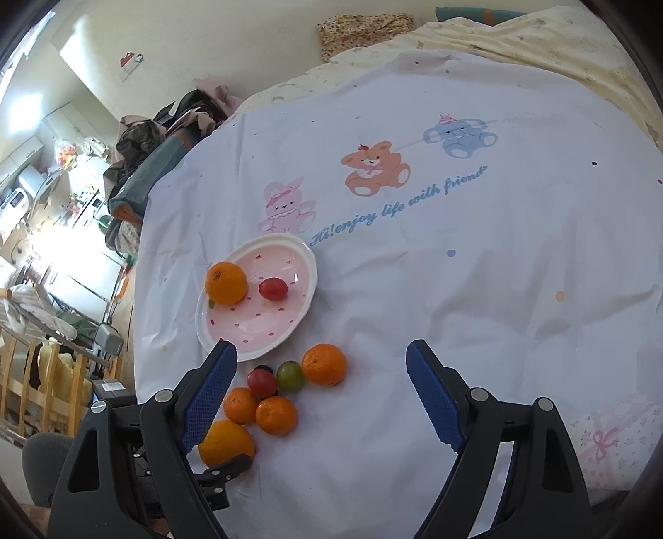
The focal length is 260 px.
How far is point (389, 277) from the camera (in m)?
0.275
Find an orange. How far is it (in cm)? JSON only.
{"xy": [274, 414], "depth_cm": 22.4}
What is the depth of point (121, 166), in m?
0.719
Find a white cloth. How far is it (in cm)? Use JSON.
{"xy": [519, 255], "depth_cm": 20.5}
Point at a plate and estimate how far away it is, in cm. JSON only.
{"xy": [256, 324], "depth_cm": 33.3}
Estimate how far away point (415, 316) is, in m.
0.239
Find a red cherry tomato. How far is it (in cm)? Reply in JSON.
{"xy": [272, 289], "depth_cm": 32.5}
